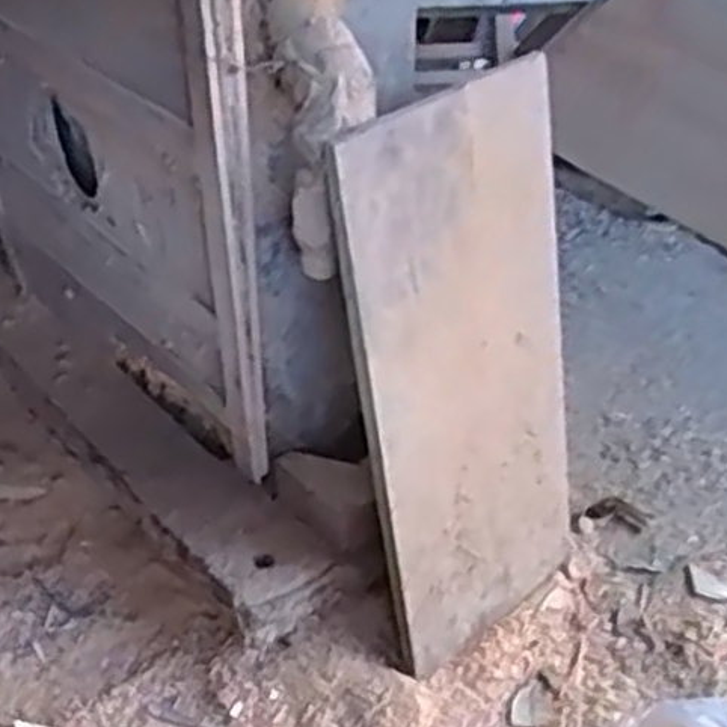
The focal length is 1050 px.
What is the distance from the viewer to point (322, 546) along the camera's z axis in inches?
41.54

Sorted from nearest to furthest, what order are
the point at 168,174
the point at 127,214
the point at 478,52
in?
the point at 168,174, the point at 127,214, the point at 478,52

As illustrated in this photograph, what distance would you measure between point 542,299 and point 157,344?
0.39 meters

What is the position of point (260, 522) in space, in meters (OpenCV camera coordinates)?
(-0.109, 0.167, 1.092)

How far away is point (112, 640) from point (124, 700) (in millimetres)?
78

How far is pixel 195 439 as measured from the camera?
47.76 inches

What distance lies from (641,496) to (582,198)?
3.085 feet

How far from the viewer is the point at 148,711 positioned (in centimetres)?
101.0

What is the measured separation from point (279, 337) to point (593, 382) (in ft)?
2.08

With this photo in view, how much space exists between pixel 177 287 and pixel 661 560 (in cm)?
63.7

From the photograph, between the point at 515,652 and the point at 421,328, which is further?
the point at 515,652

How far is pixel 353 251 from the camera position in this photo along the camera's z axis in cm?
84.6

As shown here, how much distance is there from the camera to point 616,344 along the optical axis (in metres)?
1.59

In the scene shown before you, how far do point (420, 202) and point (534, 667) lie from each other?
1.642 feet

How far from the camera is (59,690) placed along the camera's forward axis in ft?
3.38

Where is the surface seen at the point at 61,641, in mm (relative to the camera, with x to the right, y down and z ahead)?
(-316, 291, 1075)

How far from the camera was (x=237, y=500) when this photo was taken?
1.12 meters

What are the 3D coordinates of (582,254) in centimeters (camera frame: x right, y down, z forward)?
(37.3, -18.4, 180.5)

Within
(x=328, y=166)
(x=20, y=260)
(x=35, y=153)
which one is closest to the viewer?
(x=328, y=166)

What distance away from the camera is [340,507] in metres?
1.01

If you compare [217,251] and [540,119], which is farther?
[540,119]

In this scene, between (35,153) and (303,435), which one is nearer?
(303,435)

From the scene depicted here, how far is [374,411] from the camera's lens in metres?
0.89
